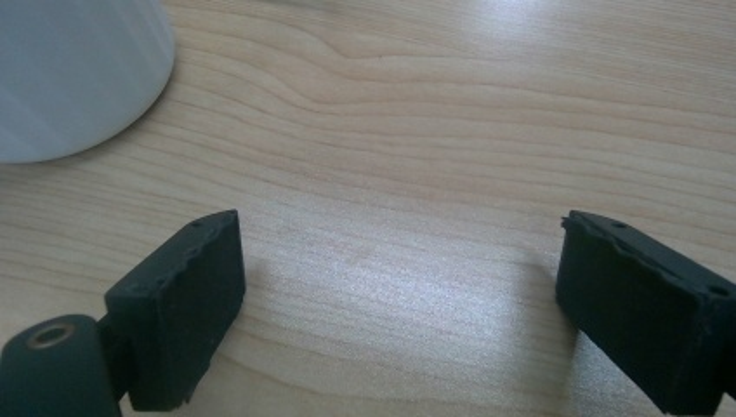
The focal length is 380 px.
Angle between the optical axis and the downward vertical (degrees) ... 28
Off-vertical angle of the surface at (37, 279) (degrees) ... 90
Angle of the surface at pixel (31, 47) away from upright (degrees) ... 3
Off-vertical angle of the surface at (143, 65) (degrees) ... 1
